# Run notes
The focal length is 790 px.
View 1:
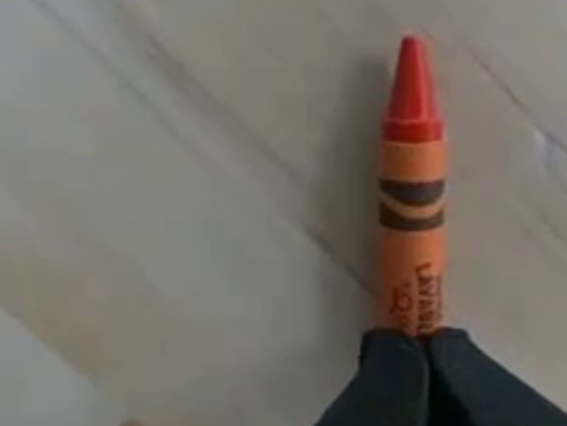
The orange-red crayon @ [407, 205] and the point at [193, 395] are 43 millimetres apart.
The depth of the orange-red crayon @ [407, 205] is 100 millimetres.
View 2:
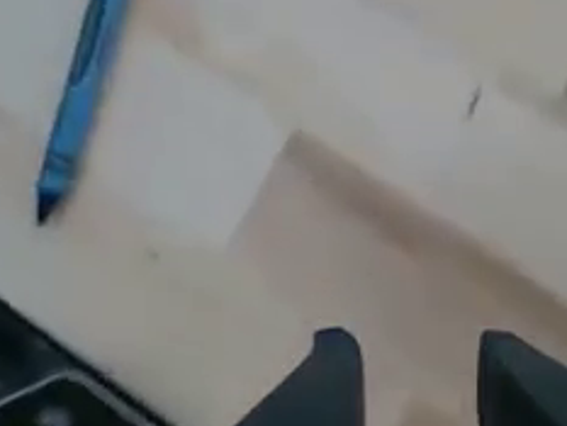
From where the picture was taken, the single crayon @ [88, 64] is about 235 millimetres away.
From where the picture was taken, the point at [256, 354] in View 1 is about 114 millimetres away.
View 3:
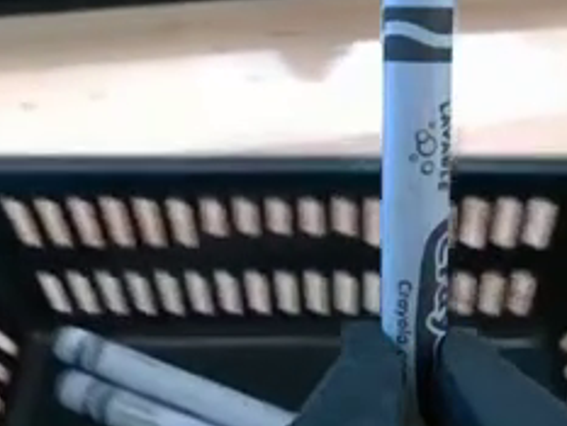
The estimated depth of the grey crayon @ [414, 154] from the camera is 95 millimetres.
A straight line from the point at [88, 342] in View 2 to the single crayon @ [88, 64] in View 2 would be 83 millimetres long.
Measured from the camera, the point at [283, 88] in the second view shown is 223 millimetres away.
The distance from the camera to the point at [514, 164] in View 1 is 104 millimetres.
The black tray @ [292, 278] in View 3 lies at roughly 184 millimetres from the camera.
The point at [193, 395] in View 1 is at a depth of 117 millimetres.
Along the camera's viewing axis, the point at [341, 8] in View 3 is 260 millimetres out.
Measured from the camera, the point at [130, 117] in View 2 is 238 millimetres away.
